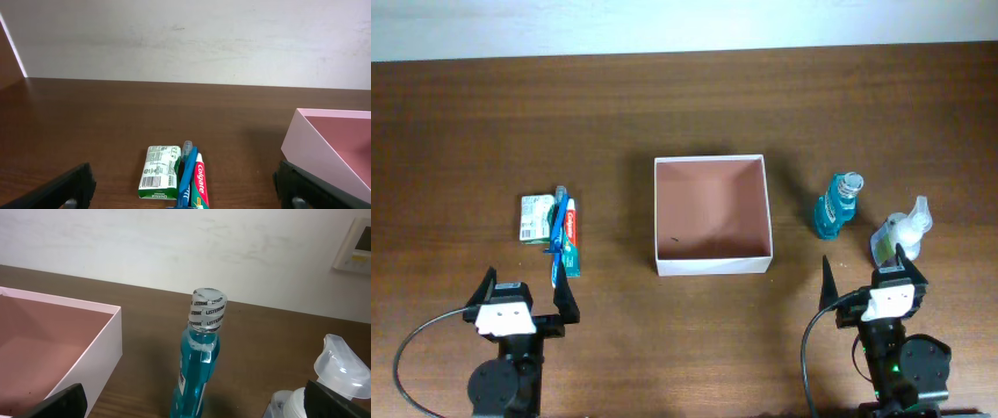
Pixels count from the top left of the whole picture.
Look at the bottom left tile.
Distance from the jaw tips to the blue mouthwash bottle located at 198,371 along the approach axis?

84 mm more.

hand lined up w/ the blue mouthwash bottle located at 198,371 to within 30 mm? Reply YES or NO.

NO

